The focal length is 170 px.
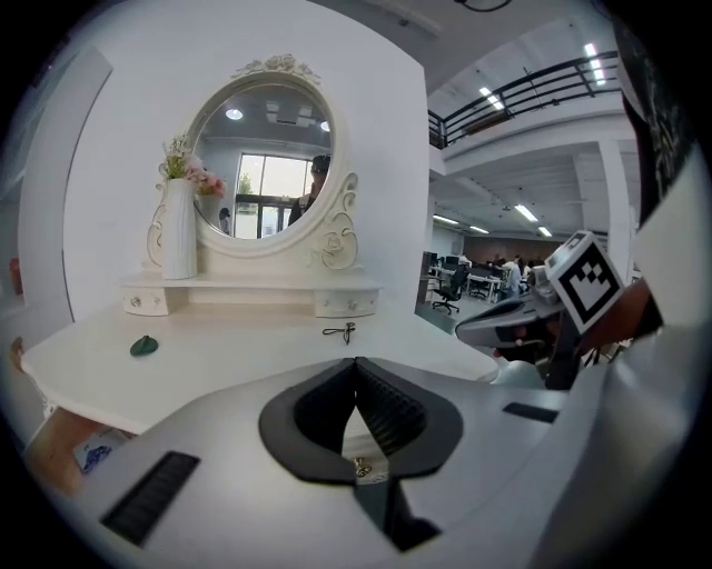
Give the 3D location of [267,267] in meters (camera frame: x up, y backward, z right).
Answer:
(0.039, -0.456, -0.250)

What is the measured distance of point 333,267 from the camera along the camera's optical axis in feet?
1.694

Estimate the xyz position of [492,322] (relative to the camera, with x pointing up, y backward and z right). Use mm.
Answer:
(-48, -155, 156)

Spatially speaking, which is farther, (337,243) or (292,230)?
(337,243)

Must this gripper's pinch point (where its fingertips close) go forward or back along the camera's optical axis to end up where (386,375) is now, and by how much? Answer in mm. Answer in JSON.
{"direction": "back", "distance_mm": 27}

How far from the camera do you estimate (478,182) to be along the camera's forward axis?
273.1 cm

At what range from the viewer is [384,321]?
17.17 inches

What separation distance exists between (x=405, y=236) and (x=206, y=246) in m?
0.663

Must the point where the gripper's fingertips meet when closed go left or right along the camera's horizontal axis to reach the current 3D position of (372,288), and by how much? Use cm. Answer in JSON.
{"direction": "right", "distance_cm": 4.1}

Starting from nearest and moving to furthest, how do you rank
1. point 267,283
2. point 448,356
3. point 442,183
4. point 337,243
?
point 448,356 → point 267,283 → point 337,243 → point 442,183

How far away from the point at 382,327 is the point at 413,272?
36.1 cm

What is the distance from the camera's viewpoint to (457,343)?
333mm

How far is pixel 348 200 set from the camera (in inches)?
19.38

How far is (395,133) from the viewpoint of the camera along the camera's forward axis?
51.3cm

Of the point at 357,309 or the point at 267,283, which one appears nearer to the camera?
the point at 267,283

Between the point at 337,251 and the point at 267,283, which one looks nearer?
the point at 267,283

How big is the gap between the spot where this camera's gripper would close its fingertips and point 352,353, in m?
0.194

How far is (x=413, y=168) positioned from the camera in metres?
0.579

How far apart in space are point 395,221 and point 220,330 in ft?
2.030

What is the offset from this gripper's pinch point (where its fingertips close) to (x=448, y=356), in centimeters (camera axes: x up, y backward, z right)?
(-9.7, -18.0, 18.1)

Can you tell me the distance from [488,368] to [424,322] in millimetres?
211

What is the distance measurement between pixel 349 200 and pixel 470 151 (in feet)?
9.918

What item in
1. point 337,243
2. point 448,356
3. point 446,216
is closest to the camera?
point 448,356

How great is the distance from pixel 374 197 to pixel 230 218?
45.9 cm

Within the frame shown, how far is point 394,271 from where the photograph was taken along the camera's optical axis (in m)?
0.636

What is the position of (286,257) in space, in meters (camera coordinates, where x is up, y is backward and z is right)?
(0.068, -0.467, -0.195)

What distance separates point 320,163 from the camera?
18.22 inches
